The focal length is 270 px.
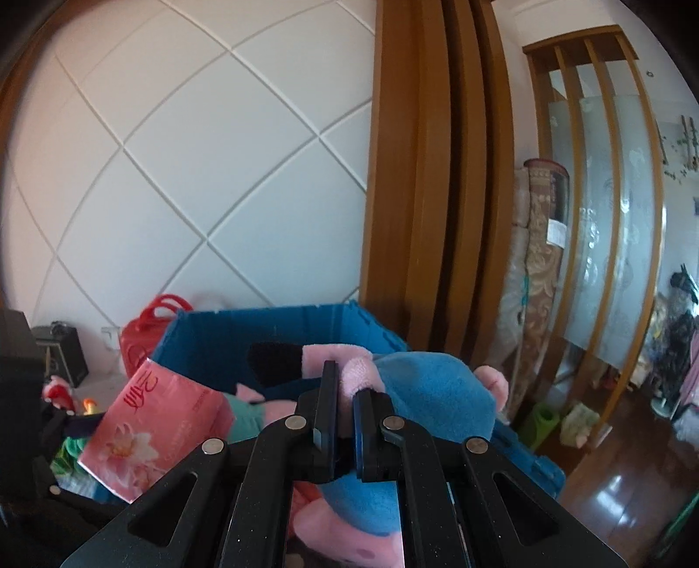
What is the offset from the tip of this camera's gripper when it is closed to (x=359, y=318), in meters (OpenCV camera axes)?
(0.030, 0.005, 0.411)

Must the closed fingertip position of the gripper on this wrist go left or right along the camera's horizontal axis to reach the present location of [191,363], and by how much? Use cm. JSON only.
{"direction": "left", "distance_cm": 30.2}

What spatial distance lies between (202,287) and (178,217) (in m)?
0.20

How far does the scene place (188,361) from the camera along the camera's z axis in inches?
17.47

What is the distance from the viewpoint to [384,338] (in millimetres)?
447

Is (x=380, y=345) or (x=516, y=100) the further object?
(x=516, y=100)

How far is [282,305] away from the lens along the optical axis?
0.74m

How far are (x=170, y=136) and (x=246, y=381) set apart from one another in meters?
0.67

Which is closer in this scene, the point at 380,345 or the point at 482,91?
the point at 380,345

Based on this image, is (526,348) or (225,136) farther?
(526,348)

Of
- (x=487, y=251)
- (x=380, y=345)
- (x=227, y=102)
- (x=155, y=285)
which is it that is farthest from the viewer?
(x=487, y=251)

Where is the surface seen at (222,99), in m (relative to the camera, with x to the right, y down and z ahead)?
(-0.326, -0.530, 0.518)

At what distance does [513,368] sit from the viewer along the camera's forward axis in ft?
2.81

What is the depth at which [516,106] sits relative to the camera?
746 millimetres

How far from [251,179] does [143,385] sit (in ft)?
1.98

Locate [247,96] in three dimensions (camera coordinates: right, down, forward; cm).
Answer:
(-25.8, -53.7, 53.7)

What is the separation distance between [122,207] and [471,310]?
1083 mm

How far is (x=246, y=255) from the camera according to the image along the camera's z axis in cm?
67.3

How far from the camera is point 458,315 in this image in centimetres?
74.3

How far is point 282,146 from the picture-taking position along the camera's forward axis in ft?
2.01

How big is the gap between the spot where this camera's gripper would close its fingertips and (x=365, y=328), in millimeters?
387

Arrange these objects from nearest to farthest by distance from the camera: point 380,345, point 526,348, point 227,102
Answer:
point 380,345, point 227,102, point 526,348

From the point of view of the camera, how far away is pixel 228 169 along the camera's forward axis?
59.2 centimetres

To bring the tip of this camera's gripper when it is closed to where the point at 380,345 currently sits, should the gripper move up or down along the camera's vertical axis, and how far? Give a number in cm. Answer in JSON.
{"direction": "down", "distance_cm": 4.6}

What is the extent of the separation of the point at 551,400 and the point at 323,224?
4.143ft

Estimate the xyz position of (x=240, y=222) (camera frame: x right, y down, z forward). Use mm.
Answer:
(-270, -195, 643)

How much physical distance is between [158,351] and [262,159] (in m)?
0.53
